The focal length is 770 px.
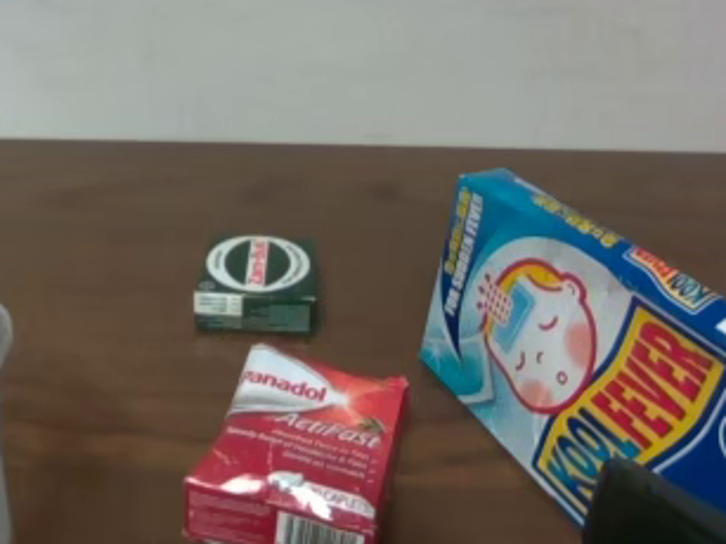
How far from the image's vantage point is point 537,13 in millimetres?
581

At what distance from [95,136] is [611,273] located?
0.432 meters

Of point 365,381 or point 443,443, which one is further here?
point 443,443

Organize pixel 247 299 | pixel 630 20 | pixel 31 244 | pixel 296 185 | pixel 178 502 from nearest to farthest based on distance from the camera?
pixel 178 502 < pixel 247 299 < pixel 31 244 < pixel 296 185 < pixel 630 20

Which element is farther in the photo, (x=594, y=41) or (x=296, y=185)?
(x=594, y=41)

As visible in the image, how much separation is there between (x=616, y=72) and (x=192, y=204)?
13.09 inches

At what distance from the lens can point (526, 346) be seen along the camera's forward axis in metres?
0.330

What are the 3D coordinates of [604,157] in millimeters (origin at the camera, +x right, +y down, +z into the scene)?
(181, -90, 639)

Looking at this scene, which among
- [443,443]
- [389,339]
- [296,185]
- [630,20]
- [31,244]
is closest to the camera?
[443,443]

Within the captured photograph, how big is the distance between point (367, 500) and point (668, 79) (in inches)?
18.43

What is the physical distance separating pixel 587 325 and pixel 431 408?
3.83 inches

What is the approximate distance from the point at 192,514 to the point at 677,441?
0.163m

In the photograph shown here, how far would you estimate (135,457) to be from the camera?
1.051 ft

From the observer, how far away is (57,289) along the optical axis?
41.5 cm

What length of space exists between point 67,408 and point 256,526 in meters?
0.119

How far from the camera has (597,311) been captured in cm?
29.5

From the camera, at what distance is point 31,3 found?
0.523 m

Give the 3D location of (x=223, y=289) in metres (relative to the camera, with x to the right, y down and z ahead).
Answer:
(-0.072, 0.009, 0.388)

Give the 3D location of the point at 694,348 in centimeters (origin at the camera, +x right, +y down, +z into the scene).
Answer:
(9.9, 2.3, 26.1)

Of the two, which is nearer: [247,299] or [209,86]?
[247,299]

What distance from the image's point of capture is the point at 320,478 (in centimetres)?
27.6

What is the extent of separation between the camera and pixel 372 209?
0.532 meters

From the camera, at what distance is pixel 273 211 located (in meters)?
0.516
